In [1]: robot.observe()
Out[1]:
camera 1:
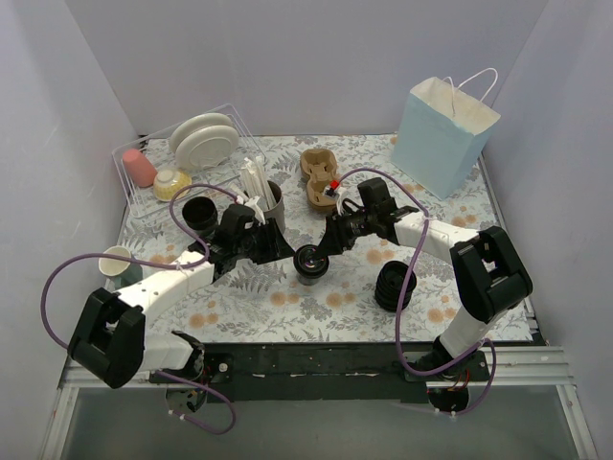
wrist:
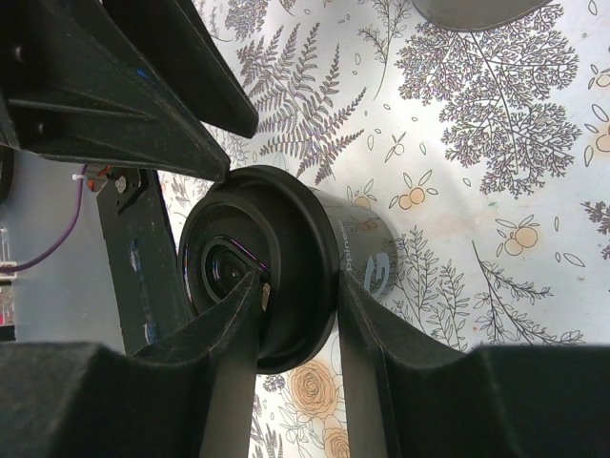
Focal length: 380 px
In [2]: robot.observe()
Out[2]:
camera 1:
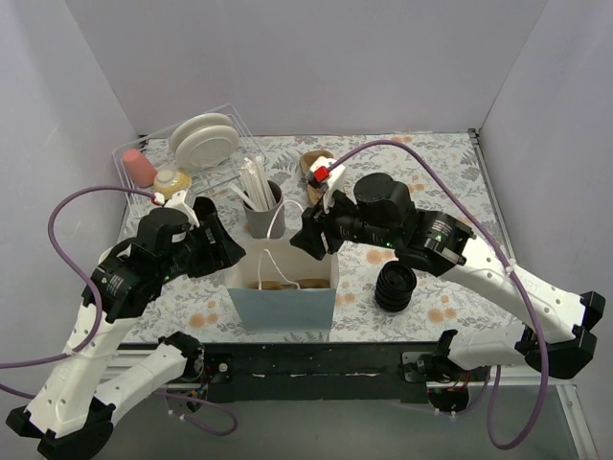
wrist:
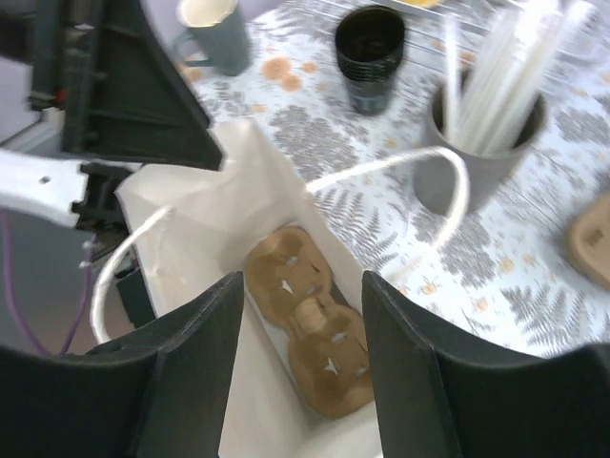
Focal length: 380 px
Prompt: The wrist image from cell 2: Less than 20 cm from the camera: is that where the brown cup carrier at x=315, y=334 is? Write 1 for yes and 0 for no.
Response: 0

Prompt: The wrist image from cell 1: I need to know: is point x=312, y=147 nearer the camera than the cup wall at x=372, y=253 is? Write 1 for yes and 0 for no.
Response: 0

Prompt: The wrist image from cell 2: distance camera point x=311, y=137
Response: It's 55.3 cm away.

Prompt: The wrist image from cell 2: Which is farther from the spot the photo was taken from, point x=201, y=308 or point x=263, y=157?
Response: Point x=263, y=157 is further away.

